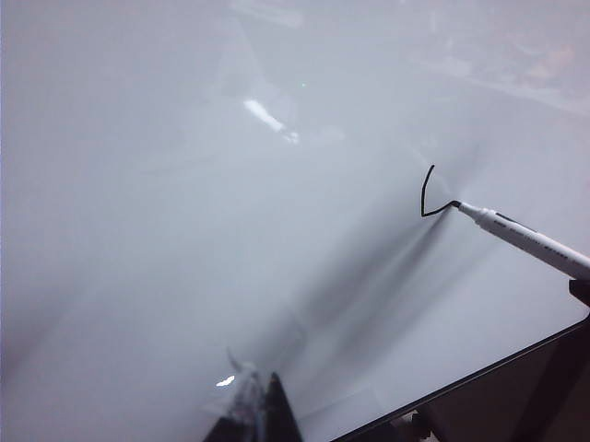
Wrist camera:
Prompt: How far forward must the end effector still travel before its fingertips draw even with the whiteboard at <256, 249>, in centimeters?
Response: Approx. 15.5 cm

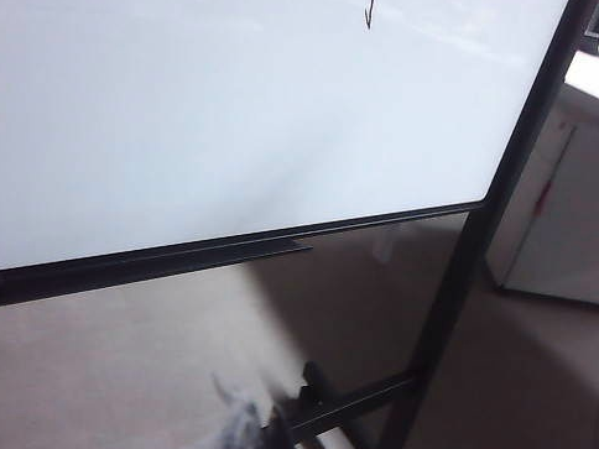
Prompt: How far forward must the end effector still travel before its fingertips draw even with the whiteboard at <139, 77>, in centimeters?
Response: Approx. 35.1 cm

